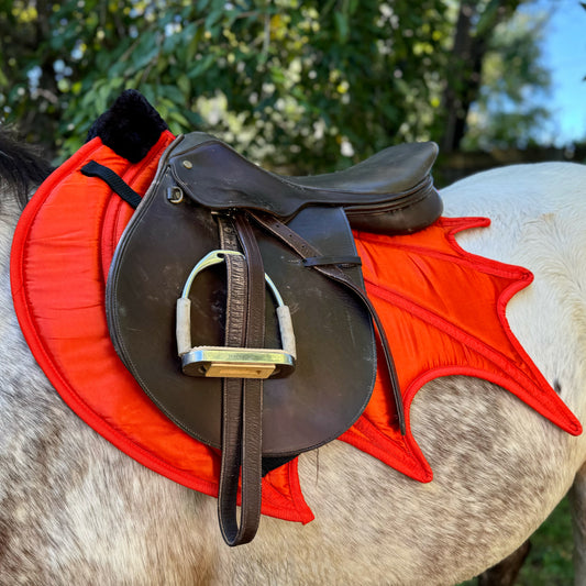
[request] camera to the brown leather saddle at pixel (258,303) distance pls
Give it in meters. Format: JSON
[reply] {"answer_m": 1.163}
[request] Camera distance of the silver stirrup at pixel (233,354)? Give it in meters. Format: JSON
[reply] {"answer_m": 1.101}
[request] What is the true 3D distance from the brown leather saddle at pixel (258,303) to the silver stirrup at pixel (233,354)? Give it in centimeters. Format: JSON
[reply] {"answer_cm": 9.4}
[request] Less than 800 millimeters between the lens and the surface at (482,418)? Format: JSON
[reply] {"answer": false}
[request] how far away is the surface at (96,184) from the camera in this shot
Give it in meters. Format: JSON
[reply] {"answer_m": 1.223}
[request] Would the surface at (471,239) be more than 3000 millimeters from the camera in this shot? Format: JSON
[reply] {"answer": false}
